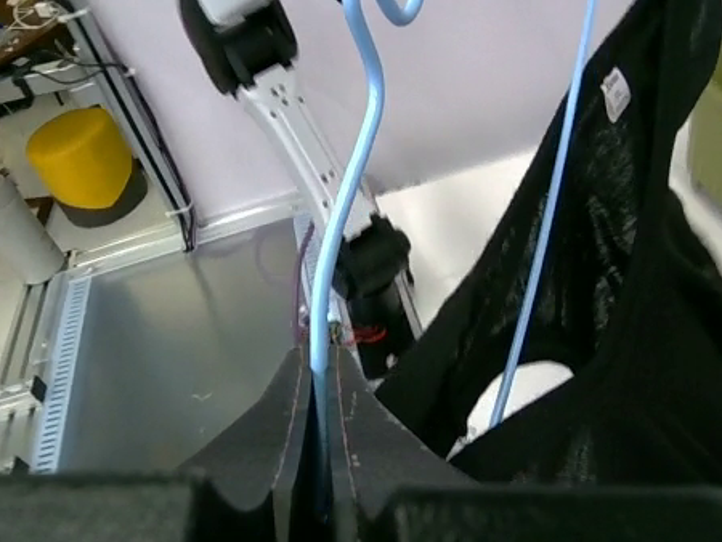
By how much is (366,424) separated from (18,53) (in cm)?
216.2

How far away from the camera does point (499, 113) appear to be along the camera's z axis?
997 mm

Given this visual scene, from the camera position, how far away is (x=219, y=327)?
2.749ft

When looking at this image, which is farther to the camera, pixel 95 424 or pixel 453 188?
pixel 453 188

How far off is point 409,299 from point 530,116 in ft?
1.36

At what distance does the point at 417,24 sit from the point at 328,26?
12.7cm

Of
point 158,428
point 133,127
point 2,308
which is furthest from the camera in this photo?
point 2,308

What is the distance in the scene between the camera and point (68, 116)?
2.32m

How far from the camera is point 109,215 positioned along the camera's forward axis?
2.36 metres

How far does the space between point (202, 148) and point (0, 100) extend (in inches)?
10.75

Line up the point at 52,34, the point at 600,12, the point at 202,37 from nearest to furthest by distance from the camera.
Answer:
the point at 202,37
the point at 600,12
the point at 52,34

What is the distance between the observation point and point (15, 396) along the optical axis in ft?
2.56

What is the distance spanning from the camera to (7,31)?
76.19 inches

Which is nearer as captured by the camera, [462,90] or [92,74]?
[92,74]

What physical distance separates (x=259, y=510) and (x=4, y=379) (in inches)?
37.11

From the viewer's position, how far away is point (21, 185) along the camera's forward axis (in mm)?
2633

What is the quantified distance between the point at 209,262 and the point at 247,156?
171 mm

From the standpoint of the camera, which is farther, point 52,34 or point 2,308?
point 2,308

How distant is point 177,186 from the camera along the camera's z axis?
0.93 metres

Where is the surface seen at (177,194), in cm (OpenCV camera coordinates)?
(-28.0, -11.6, 93.9)

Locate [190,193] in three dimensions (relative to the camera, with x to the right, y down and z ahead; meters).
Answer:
(-0.268, -0.121, 0.966)

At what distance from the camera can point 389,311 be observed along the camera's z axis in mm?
740

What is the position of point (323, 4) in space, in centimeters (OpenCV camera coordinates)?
(-5.0, -34.9, 82.2)
